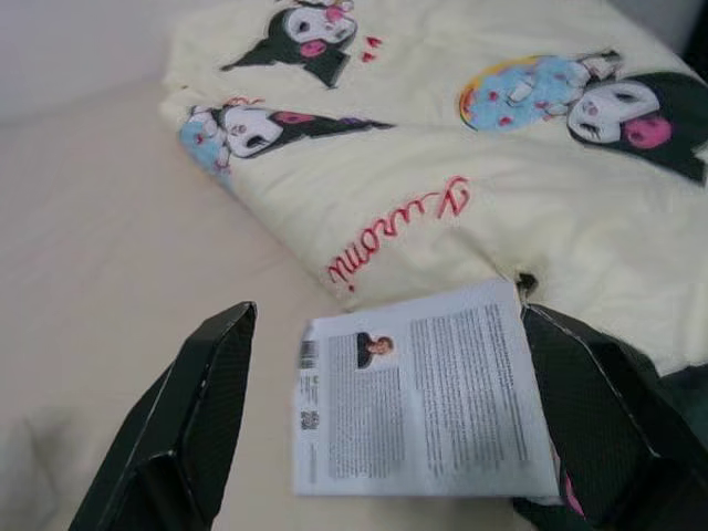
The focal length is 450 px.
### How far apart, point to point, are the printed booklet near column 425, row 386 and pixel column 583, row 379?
About 26.4 centimetres.

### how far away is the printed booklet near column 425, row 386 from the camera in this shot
About 33.7 centimetres.

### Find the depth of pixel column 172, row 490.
About 6.8 centimetres.

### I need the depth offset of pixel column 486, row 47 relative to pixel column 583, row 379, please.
About 49.7 centimetres.

